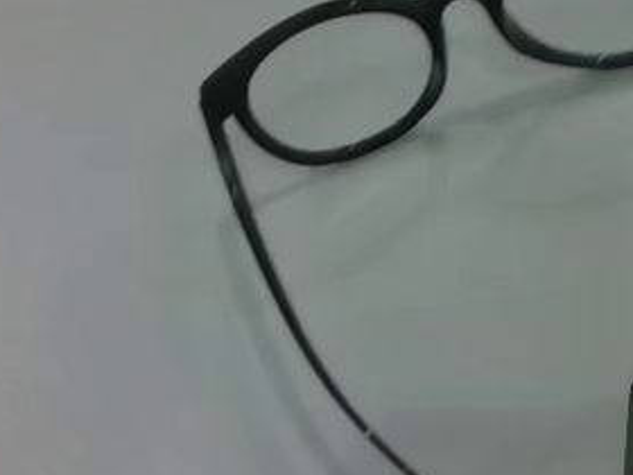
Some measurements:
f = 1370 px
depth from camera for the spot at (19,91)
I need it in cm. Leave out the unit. 47.0
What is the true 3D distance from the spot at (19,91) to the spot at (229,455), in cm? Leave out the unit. 17.5
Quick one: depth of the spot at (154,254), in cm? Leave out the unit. 40.3
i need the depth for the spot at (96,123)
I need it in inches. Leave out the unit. 17.6
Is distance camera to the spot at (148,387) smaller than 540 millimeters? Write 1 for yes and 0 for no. 1
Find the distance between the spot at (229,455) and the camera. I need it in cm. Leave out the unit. 35.2
